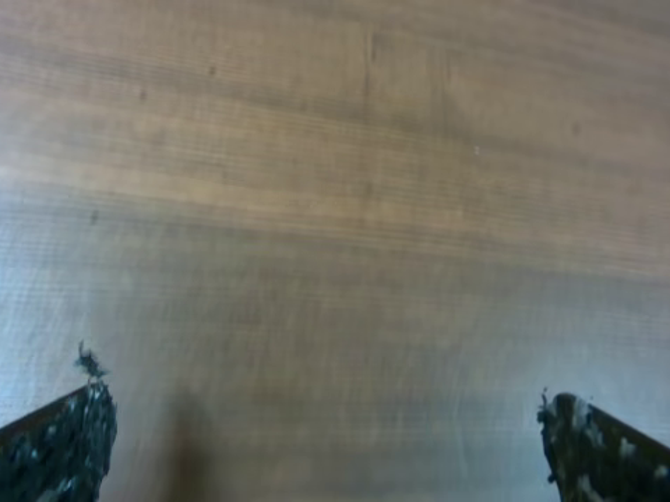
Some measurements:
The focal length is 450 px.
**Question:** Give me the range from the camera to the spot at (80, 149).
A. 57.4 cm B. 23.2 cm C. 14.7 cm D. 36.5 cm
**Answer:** C

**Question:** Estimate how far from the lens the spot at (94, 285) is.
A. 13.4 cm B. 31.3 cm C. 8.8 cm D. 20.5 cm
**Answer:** A

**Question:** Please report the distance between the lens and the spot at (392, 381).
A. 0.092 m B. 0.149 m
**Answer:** B

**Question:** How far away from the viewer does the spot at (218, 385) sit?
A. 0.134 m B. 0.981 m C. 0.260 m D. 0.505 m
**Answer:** A

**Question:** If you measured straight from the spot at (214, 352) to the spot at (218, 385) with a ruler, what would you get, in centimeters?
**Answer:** 1.0 cm.

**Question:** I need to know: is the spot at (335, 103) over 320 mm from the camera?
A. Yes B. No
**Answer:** B

